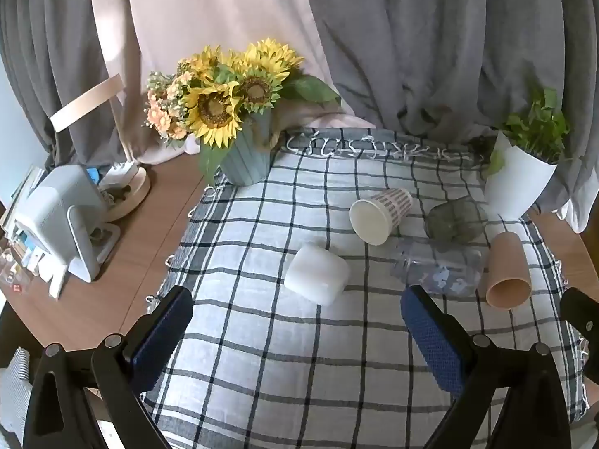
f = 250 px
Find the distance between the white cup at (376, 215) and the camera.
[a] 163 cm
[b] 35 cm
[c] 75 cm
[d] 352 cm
[b]
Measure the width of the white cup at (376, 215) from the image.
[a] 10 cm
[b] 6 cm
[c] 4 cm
[b]
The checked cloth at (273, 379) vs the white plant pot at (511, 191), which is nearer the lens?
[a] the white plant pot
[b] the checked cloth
[b]
